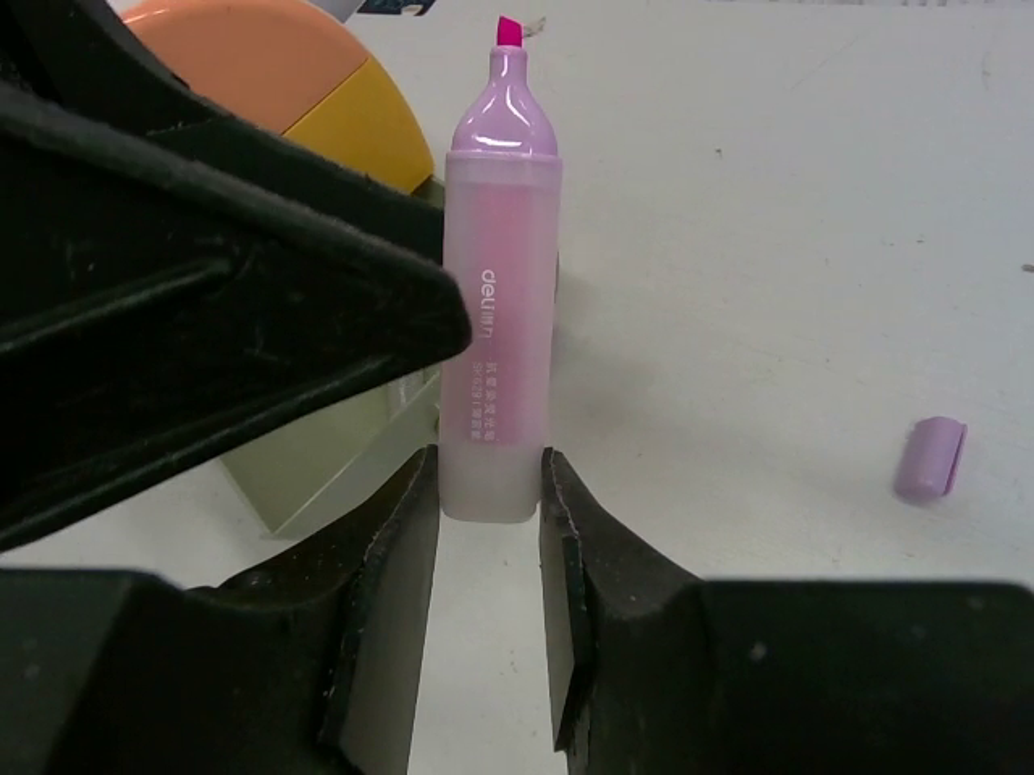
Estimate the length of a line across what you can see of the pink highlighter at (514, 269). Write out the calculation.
True span ~ 2.3 cm
Edge pixels: (447, 268), (555, 271)
Span in pixels = sqrt((555 - 447)**2 + (271 - 268)**2) = 108 px
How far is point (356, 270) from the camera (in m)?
0.091
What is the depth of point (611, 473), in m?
0.370
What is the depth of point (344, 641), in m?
0.066
